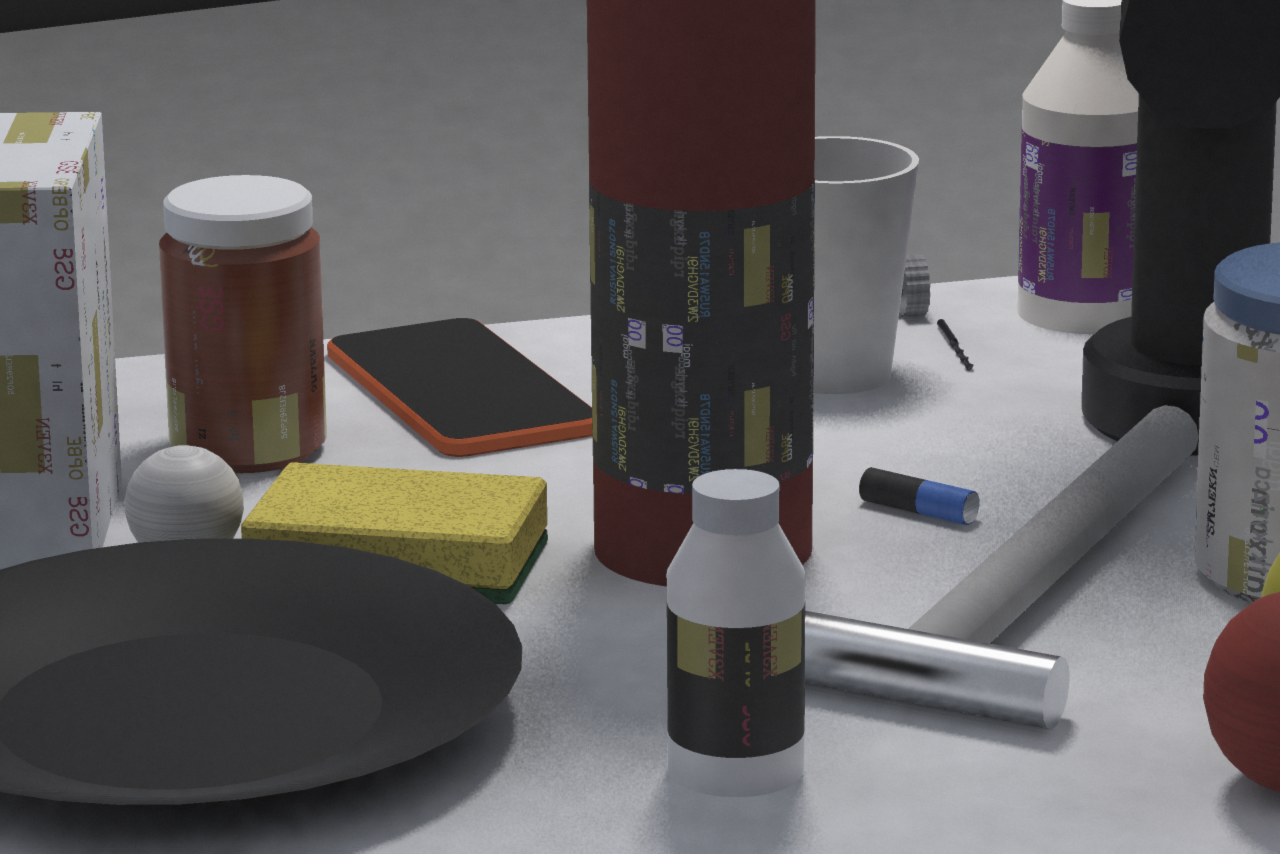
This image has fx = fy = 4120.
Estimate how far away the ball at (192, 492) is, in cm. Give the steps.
Real size ~ 4.6 cm
Opposite edges: (125, 495), (241, 490)
Size in the image = sqrt((241 - 125)**2 + (495 - 490)**2) = 116 px
Distance = focal length * real size / size in the image = 4120 * 4.6 / 116 = 163.4 cm
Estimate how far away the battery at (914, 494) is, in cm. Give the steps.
Real size ~ 5.2 cm
Opposite edges: (860, 482), (978, 509)
Size in the image = sqrt((978 - 860)**2 + (509 - 482)**2) = 121 px
Distance = focal length * real size / size in the image = 4120 * 5.2 / 121 = 177.1 cm
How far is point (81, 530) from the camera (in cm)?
162.9
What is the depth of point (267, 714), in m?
1.500
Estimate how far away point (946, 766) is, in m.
1.462
